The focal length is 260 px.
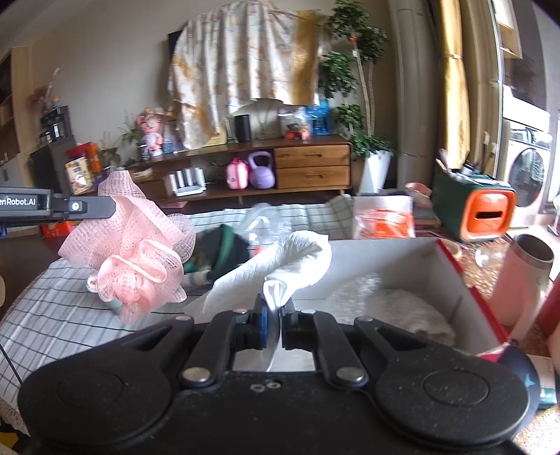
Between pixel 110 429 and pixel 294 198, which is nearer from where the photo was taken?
pixel 110 429

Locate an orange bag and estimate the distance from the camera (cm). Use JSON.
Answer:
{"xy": [383, 215], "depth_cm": 48.2}

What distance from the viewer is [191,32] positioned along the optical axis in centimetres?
145.4

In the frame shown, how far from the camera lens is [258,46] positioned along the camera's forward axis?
1.51 meters

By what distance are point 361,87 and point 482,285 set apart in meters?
1.67

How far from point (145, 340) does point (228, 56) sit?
200.4 cm

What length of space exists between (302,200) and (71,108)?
2.50 m

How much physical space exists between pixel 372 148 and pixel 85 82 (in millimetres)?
2648

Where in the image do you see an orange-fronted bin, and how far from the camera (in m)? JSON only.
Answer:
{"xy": [473, 210], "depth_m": 0.440}

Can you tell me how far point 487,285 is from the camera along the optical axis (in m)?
0.38

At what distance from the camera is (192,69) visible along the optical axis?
159.7 cm

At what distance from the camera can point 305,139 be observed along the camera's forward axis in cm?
177.1

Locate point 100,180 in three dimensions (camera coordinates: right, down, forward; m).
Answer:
(-1.606, -0.536, 1.971)

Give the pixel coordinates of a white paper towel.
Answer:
(280, 266)

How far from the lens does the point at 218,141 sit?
6.258ft

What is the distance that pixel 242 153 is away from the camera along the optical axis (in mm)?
1822

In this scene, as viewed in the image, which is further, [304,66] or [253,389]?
[304,66]

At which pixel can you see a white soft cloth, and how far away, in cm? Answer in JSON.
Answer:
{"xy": [403, 308], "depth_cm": 31.1}

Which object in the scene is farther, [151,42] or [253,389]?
[151,42]

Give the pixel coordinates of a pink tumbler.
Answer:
(522,280)

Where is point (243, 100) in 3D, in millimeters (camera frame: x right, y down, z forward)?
(-227, -1005, 1712)

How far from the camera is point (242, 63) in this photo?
1575mm
